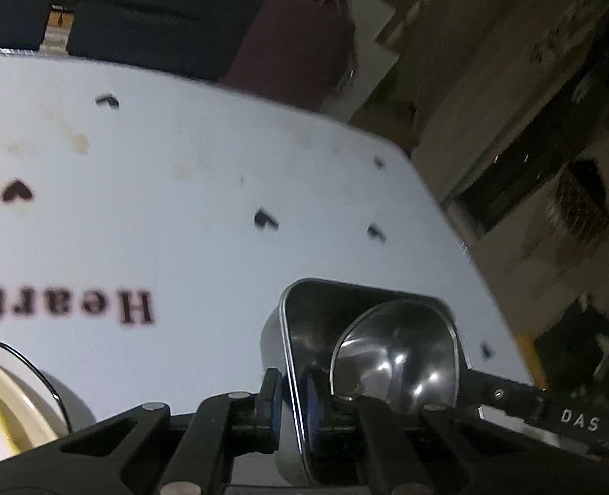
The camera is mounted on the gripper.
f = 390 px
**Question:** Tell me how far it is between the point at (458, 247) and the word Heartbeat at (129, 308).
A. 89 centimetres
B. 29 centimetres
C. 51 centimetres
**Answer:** C. 51 centimetres

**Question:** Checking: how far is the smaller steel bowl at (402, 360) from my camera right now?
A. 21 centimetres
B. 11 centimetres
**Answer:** A. 21 centimetres

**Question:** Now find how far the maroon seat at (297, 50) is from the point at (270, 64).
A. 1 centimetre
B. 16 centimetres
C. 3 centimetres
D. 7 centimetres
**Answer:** B. 16 centimetres

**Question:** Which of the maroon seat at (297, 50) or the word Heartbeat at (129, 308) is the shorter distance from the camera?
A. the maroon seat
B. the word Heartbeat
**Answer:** B. the word Heartbeat

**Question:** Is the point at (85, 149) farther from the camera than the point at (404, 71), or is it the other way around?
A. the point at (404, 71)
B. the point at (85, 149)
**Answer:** A. the point at (404, 71)

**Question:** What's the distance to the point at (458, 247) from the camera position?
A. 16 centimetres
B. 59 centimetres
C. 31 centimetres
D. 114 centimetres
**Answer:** B. 59 centimetres

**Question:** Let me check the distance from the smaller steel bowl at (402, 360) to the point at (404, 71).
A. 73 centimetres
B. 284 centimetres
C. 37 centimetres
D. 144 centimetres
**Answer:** B. 284 centimetres

